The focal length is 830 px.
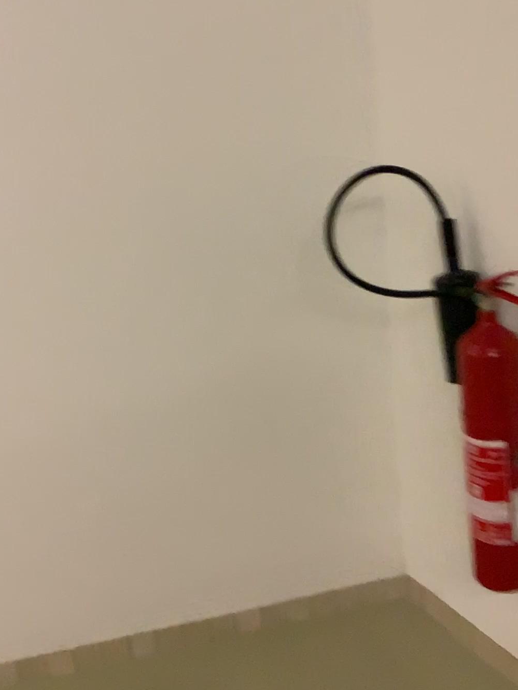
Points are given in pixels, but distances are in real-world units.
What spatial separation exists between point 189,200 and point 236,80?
316 mm

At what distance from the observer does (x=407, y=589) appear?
2.46m

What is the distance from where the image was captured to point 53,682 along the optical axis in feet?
7.42

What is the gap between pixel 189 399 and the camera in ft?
7.26

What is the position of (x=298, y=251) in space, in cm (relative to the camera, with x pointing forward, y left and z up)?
(218, -10, 25)

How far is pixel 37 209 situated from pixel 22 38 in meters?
0.39

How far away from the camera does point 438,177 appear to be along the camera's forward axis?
6.41 ft

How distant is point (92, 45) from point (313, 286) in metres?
0.81

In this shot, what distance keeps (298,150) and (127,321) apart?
2.02 feet

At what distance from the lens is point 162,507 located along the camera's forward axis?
7.48ft

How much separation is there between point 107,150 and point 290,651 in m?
1.41

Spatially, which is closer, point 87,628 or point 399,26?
point 399,26

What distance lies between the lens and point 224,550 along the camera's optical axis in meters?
2.35

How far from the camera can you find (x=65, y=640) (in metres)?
2.29

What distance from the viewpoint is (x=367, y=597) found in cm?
249

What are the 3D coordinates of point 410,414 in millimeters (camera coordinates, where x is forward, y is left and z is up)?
(2220, -407, -186)

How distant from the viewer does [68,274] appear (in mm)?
2069

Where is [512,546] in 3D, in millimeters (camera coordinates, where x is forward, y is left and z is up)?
(1803, -551, -439)

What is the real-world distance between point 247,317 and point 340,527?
687 mm
